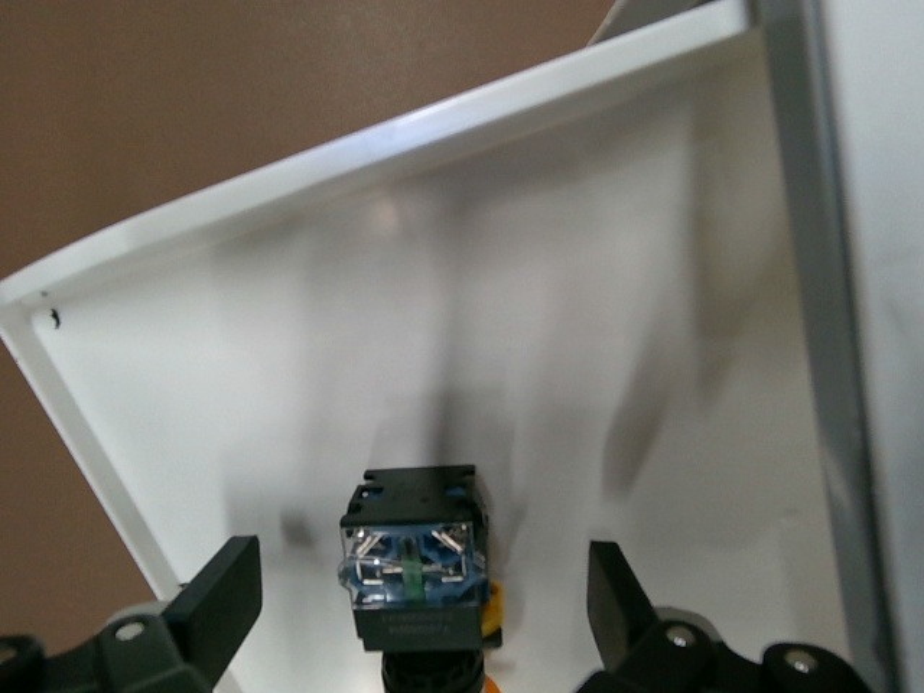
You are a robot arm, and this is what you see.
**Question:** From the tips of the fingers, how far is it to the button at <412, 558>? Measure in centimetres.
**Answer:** around 2.5 cm

